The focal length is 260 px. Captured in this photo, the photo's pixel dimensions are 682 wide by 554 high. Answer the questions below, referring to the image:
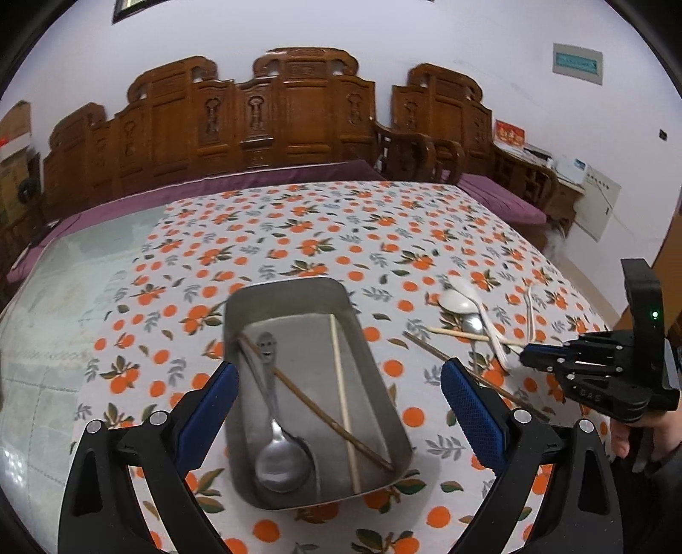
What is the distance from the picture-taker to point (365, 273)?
36.7 centimetres

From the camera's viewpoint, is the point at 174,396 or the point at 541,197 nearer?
the point at 174,396

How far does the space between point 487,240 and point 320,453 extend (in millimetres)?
495

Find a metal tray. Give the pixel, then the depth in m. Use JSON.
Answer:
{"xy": [290, 284], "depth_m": 0.271}

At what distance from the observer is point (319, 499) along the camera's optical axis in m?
0.155

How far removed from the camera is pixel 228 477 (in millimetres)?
161

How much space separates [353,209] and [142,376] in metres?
0.476

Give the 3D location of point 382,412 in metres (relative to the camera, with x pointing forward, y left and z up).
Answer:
(0.208, -0.037, -0.106)

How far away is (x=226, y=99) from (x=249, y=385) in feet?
4.263

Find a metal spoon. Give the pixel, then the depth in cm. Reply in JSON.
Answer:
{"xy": [277, 460], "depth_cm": 16.9}

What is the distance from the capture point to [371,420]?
0.212 metres

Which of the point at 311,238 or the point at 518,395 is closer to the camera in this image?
the point at 518,395

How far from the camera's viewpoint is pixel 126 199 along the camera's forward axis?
35.48 inches

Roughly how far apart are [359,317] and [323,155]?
110.0cm

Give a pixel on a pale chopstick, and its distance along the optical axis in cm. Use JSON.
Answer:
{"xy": [343, 396], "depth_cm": 22.8}

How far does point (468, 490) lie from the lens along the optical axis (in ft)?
0.512

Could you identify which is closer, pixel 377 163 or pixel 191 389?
pixel 191 389

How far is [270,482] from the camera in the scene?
0.490 ft

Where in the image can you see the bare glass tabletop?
(64, 307)

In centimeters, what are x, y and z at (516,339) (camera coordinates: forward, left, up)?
(28.6, -23.2, -6.5)

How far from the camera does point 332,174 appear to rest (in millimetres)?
1038

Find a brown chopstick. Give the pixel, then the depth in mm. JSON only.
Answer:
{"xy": [316, 409], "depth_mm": 214}
